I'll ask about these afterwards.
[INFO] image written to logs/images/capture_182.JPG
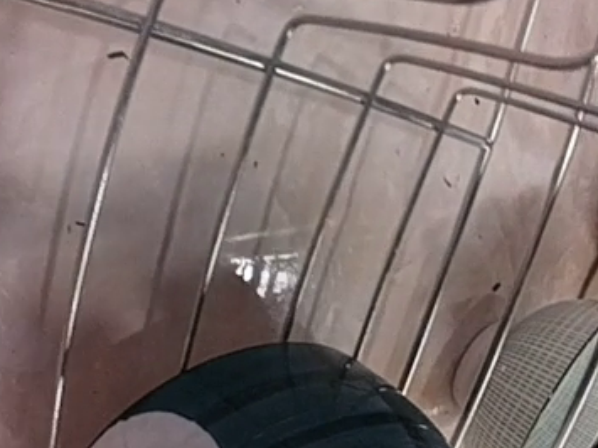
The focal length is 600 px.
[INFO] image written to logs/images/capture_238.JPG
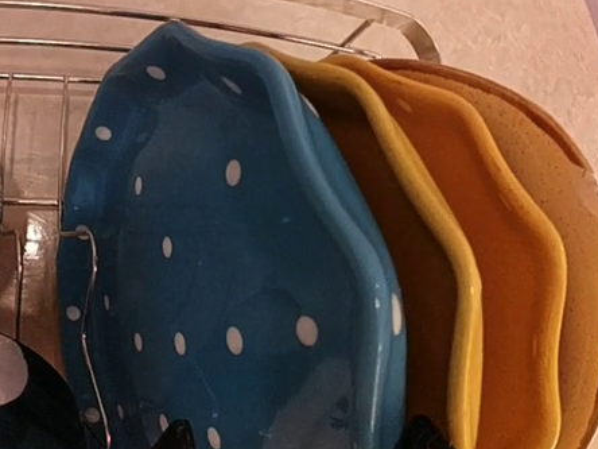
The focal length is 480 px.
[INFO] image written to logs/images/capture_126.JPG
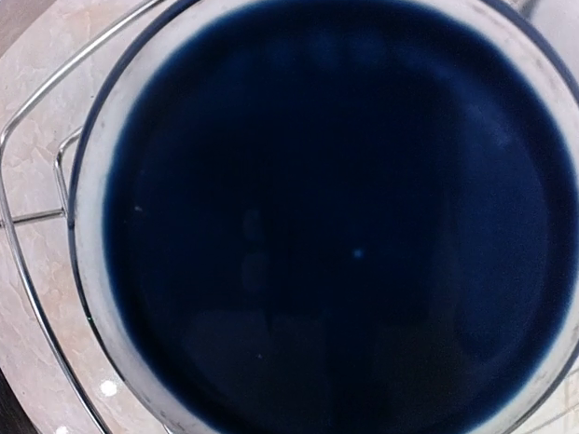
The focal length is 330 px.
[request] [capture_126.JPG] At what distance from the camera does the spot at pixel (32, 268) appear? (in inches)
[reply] The camera is separated from the spot at pixel (32, 268) by 7.1 inches.
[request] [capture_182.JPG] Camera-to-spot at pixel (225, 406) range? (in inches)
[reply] The spot at pixel (225, 406) lies at roughly 4.6 inches from the camera.
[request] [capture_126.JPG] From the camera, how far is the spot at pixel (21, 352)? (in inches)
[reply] The spot at pixel (21, 352) lies at roughly 7.5 inches from the camera.
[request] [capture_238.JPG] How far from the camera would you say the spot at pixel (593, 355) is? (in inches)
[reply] The photo places the spot at pixel (593, 355) at a depth of 4.1 inches.
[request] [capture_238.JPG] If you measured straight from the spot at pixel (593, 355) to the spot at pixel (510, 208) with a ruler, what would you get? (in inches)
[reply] The Euclidean distance from the spot at pixel (593, 355) to the spot at pixel (510, 208) measures 1.8 inches.
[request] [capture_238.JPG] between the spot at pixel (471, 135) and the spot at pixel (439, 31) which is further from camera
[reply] Seen from the camera, of the spot at pixel (471, 135) and the spot at pixel (439, 31) the further one is the spot at pixel (439, 31).
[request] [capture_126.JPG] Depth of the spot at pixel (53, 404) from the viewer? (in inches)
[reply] The spot at pixel (53, 404) has a depth from the camera of 7.6 inches.
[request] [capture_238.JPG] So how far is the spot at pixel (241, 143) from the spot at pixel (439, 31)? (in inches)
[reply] Straight-line distance, the spot at pixel (241, 143) to the spot at pixel (439, 31): 12.9 inches.
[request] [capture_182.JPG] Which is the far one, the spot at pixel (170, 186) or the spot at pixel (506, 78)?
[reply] Out of the spot at pixel (170, 186) and the spot at pixel (506, 78), the one further from the camera is the spot at pixel (506, 78).
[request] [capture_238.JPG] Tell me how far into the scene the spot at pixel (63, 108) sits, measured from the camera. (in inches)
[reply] Relative to the camera, the spot at pixel (63, 108) sits at a depth of 9.1 inches.
